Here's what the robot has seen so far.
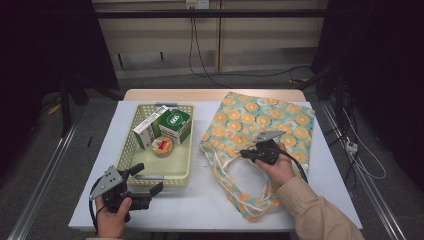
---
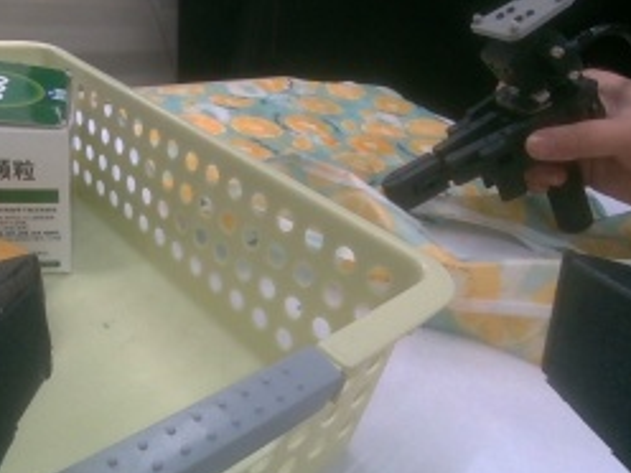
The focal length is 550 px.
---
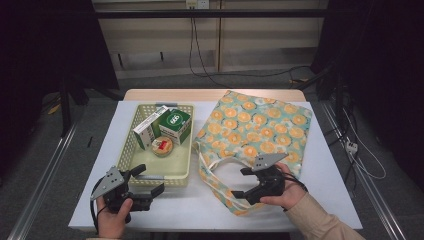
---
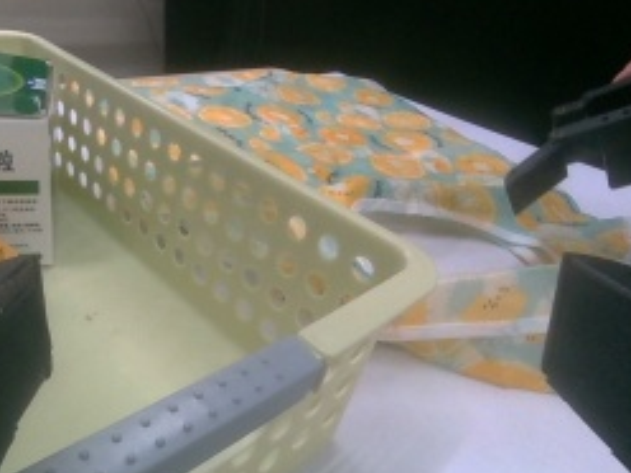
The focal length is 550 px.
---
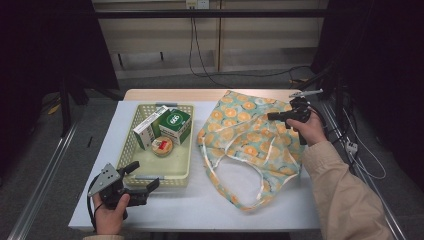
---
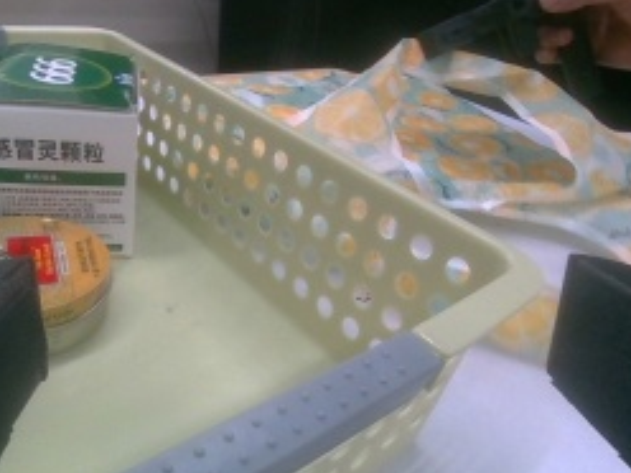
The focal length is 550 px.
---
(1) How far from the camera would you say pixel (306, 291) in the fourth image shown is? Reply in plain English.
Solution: Around 20.5 cm.
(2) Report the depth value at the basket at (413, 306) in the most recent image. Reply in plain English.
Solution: Depth: 20.4 cm.
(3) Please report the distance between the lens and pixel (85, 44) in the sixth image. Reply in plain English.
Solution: Somewhere near 31.5 cm.
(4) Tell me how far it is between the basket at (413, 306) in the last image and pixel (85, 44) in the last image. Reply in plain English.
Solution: roughly 24.8 cm
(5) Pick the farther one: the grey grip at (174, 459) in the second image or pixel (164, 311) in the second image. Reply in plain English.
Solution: The farther one is pixel (164, 311) in the second image.
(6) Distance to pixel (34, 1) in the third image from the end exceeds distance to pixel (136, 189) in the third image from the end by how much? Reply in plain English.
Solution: by 113.0 cm
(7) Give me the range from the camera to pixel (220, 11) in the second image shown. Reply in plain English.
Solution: I'd say 144.8 cm.
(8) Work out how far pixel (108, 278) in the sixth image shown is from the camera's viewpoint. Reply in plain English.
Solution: It's about 21.3 cm away.
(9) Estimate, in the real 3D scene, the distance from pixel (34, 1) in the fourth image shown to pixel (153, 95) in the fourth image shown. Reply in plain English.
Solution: Roughly 119.6 cm in a straight line.
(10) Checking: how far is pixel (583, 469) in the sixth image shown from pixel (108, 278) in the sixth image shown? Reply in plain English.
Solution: Roughly 19.8 cm.
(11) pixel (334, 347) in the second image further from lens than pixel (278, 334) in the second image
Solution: no
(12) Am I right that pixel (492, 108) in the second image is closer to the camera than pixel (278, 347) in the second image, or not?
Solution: no
